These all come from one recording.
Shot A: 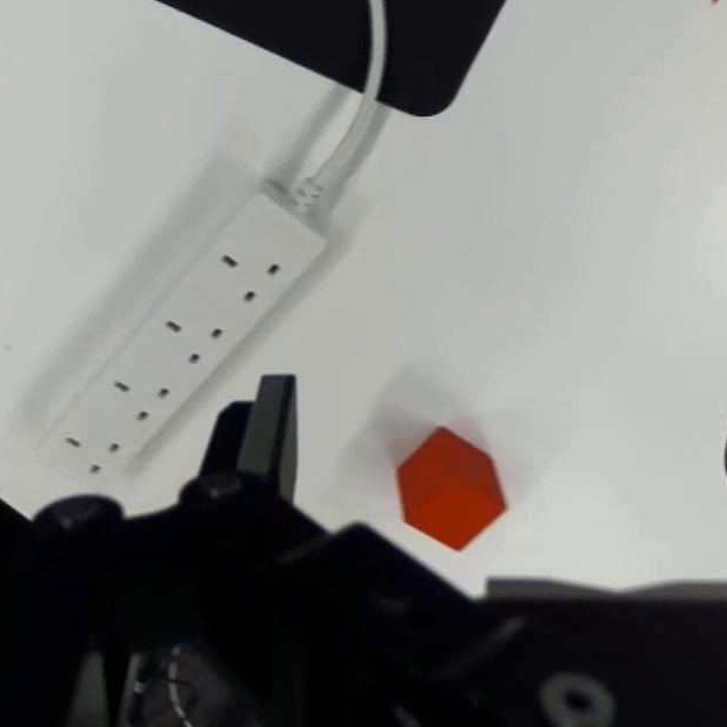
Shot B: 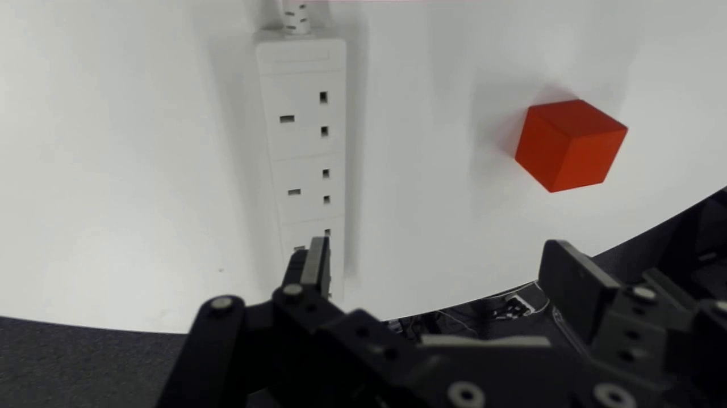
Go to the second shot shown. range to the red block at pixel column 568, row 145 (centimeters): 27.2
